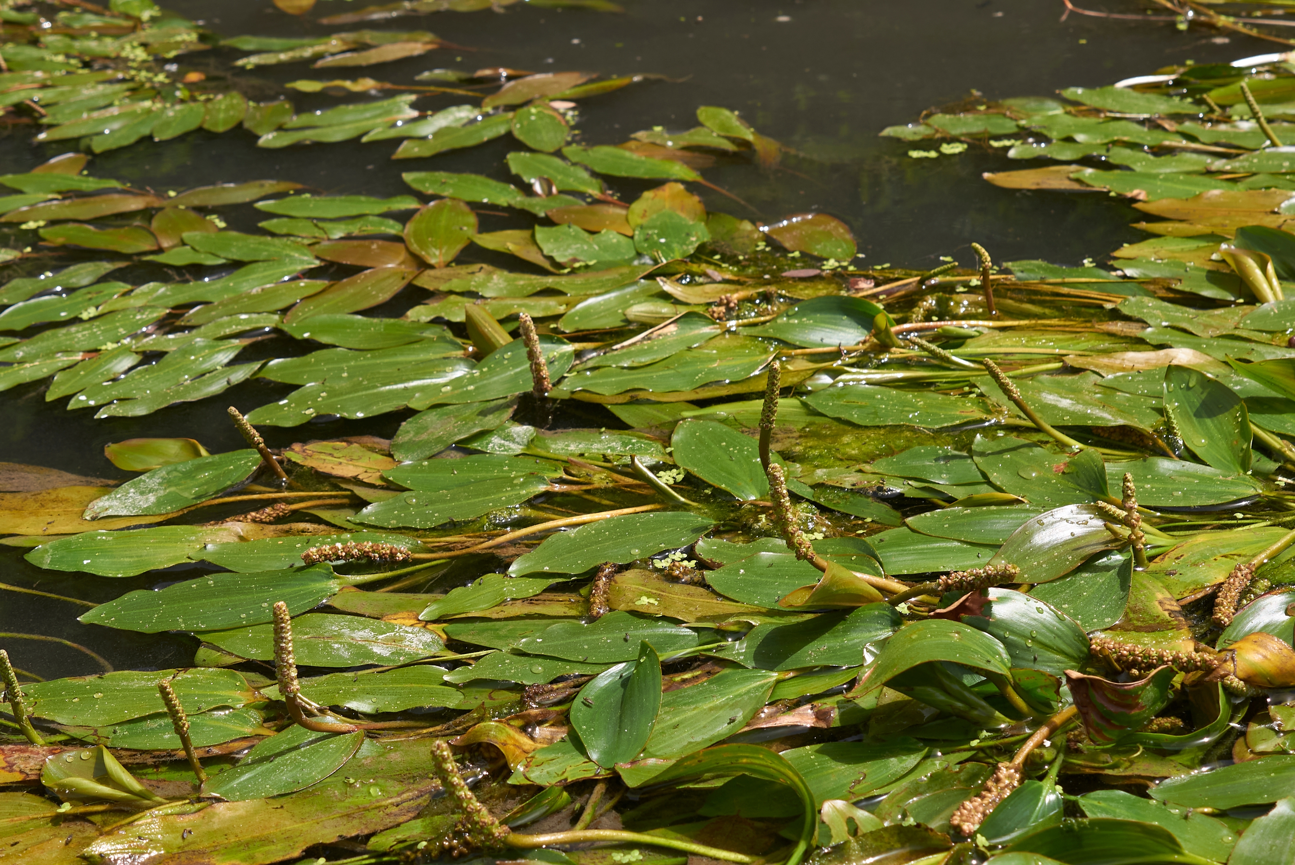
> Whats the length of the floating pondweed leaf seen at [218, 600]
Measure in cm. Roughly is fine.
approximately 10 cm
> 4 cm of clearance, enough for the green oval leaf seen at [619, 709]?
yes
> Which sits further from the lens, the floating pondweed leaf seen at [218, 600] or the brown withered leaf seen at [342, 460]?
the brown withered leaf
